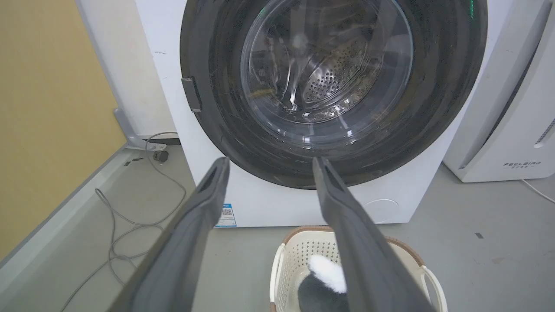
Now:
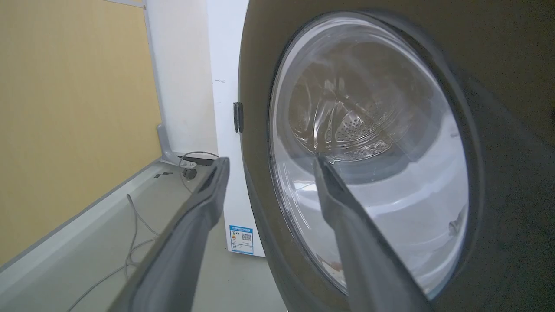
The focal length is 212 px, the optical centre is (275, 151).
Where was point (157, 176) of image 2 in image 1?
[126, 163]
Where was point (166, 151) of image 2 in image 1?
[131, 136]
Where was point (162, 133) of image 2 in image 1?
[122, 118]
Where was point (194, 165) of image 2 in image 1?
[164, 147]
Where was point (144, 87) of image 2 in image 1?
[87, 70]
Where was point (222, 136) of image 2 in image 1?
[177, 115]
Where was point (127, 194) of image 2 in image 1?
[96, 189]
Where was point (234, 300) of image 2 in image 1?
[223, 273]
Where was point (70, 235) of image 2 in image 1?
[44, 240]
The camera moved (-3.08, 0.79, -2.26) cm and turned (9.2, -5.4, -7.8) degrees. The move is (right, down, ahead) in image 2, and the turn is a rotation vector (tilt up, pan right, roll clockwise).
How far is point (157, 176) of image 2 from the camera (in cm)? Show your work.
Match in image 1: (126, 163)
Lens distortion: small
With the camera's turn undone = (126, 163) rotated by (-9.2, 5.4, 7.8) degrees = (150, 178)
Shift in x = 150 - 157 = -7 px, too small to triangulate
Estimated depth ≈ 108.7 cm
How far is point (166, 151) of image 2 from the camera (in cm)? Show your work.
Match in image 1: (131, 136)
Lens distortion: small
With the camera's turn undone = (131, 136) rotated by (-9.2, 5.4, 7.8) degrees = (160, 153)
Shift in x = 160 - 166 = -6 px, too small to triangulate
Estimated depth ≈ 109.9 cm
